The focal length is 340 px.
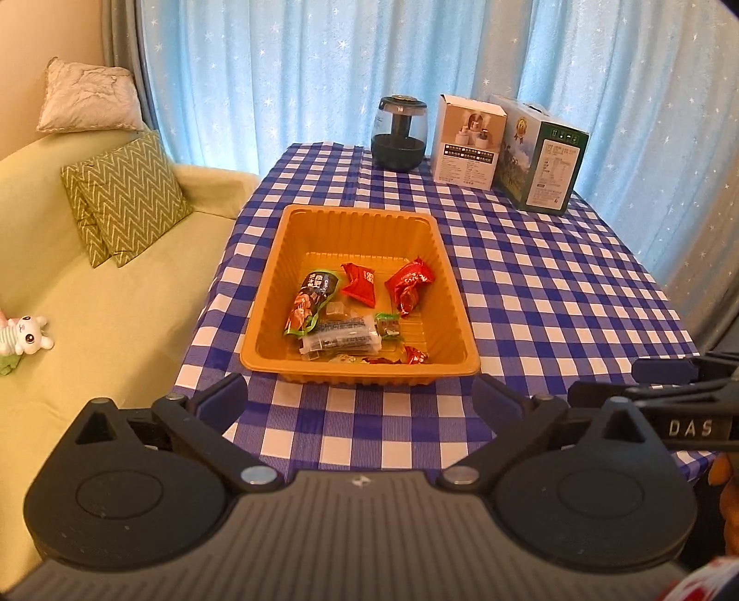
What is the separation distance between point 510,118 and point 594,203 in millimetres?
522

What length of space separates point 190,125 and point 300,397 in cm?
133.1

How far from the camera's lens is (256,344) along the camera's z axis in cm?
30.3

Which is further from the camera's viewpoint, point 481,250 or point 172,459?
point 481,250

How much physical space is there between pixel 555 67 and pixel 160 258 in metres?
1.35

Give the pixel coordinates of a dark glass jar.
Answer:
[399, 134]

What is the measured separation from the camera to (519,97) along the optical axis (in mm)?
817

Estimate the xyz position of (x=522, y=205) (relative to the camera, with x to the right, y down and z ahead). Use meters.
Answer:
(0.349, -0.187, 0.669)

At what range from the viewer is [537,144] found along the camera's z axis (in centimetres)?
57.4

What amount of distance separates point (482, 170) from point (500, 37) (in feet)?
1.27

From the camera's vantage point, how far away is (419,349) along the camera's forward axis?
0.40 m

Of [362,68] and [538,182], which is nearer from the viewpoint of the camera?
[538,182]

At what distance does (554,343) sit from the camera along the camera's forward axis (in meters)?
0.41

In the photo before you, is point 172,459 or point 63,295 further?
point 63,295

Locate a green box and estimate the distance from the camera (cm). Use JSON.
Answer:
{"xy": [540, 160], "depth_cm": 59.5}

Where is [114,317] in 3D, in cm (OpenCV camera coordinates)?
(-70.8, 7.2, 81.1)

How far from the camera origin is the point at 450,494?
0.05 m

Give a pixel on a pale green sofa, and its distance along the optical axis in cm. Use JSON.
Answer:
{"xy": [116, 324], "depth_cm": 79.5}

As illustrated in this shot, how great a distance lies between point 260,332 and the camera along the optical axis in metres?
0.32

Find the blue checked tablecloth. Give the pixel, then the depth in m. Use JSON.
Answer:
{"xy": [554, 296], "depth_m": 0.482}

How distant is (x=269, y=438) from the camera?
30.0 centimetres

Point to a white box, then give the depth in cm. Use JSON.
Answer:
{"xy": [468, 139], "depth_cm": 66.5}

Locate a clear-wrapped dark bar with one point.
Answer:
(342, 340)
